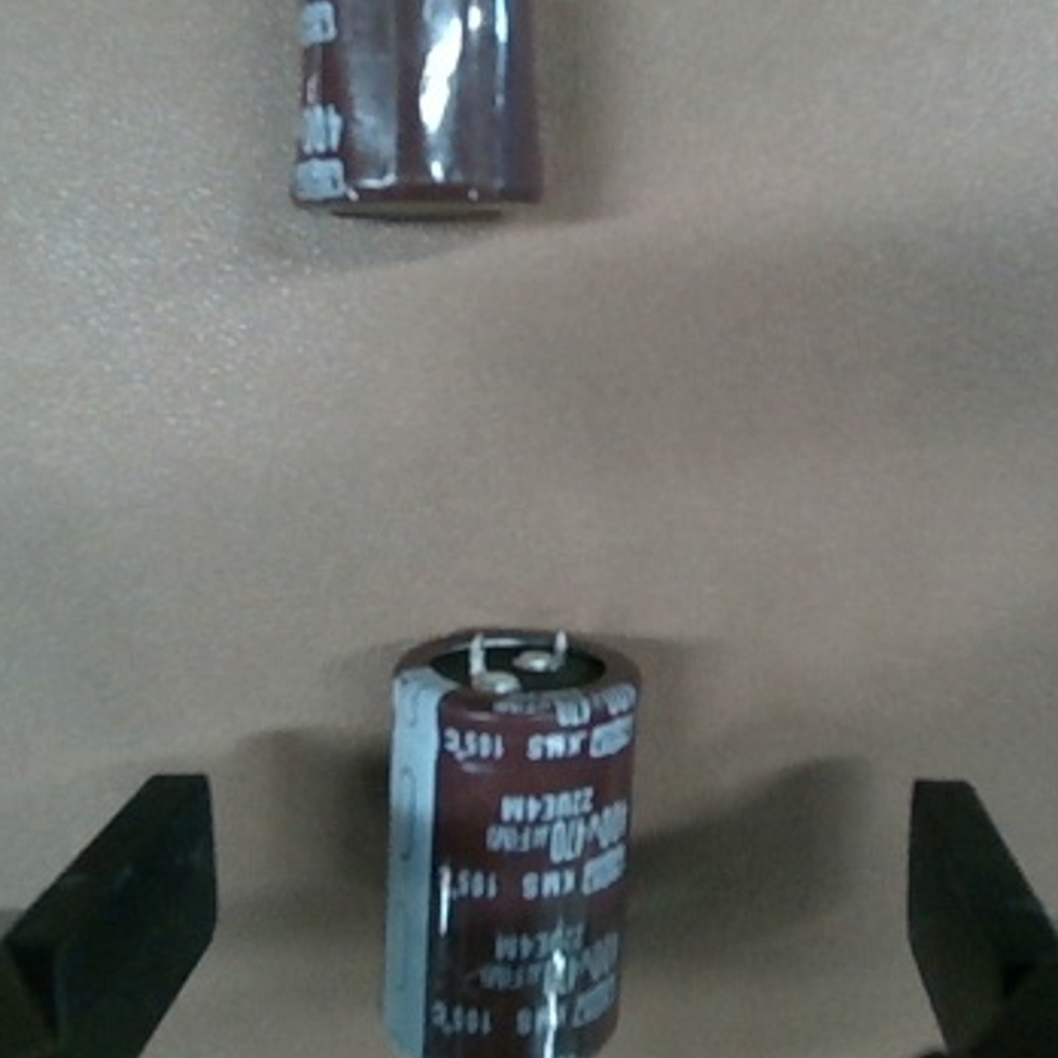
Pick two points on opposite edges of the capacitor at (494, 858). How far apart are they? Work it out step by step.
True size ≈ 2.8 cm
Edges: (391, 855), (625, 862)
Size in the image = √((625 − 391)² + (862 − 855)²) = 234 px
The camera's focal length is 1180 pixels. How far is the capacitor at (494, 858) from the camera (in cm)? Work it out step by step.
Distance = focal length × true size ÷ size in the image = 1180 × 2.8 ÷ 234 = 14.1 cm
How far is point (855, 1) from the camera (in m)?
0.152
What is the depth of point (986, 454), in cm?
15.7
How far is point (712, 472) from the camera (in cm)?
15.7
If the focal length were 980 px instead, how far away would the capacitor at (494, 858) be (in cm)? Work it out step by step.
Distance = focal length × true size ÷ size in the image = 980 × 2.8 ÷ 234 = 11.7 cm
